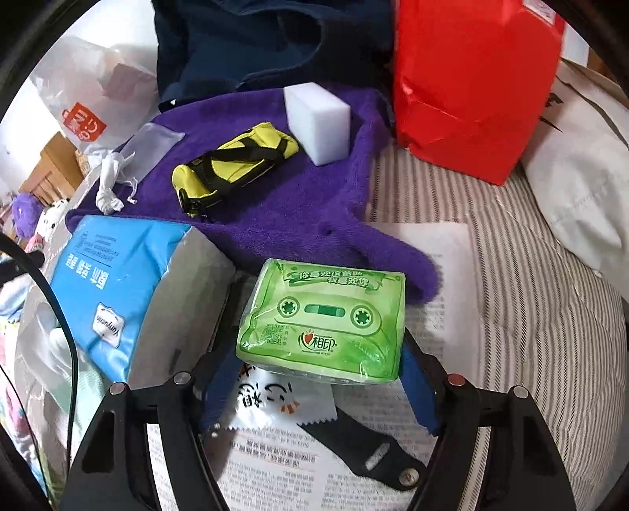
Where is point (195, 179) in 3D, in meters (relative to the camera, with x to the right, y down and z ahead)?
(-0.090, -0.064, 0.152)

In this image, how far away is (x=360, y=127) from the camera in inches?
6.63

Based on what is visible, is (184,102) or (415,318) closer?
(415,318)

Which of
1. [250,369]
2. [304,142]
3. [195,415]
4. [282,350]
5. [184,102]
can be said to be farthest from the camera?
[184,102]

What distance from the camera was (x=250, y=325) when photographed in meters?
0.106

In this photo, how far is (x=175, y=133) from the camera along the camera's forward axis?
25.6cm

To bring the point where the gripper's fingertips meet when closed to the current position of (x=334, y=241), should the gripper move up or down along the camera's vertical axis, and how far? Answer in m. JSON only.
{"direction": "up", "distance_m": 0.049}

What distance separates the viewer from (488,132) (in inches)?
5.17

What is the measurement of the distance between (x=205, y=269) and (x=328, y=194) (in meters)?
0.100

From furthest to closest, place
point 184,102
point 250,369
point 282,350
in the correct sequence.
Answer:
point 184,102, point 250,369, point 282,350

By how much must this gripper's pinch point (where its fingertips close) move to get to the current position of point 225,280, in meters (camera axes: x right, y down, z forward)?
(-0.059, -0.029, 0.012)

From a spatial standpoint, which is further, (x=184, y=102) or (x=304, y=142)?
(x=184, y=102)

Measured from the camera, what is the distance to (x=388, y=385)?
0.111 m

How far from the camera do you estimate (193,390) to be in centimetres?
6.8

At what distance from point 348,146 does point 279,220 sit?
0.084m

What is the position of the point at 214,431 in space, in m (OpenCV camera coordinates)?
(-0.060, 0.094, 0.106)

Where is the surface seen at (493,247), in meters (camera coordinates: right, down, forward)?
(0.127, -0.015, 0.144)

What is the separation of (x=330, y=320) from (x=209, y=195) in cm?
11.9

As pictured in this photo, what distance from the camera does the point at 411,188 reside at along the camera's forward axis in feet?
0.573

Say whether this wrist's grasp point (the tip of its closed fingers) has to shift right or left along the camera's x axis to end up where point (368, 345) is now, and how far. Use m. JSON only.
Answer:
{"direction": "right", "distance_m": 0.019}

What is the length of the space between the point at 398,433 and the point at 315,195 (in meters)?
0.162

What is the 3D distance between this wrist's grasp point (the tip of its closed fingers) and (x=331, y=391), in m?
0.032

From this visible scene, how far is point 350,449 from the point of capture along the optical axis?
9.7cm

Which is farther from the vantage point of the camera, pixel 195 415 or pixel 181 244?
pixel 181 244

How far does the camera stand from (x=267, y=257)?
124mm

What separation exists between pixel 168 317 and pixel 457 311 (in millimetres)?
151

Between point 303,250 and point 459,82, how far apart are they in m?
0.159
